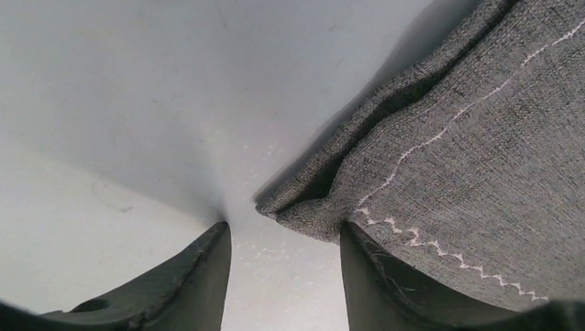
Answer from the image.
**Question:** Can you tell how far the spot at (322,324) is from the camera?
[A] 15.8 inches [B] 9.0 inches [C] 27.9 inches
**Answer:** B

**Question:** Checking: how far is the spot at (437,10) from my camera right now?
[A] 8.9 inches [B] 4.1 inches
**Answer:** B

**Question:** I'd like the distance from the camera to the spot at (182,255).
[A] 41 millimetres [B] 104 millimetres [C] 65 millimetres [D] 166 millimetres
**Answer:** B

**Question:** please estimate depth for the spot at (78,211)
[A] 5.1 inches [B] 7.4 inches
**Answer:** A

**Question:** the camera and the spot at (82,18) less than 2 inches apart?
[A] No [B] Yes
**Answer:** A

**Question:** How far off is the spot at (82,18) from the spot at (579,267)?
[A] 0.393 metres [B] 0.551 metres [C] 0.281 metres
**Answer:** C

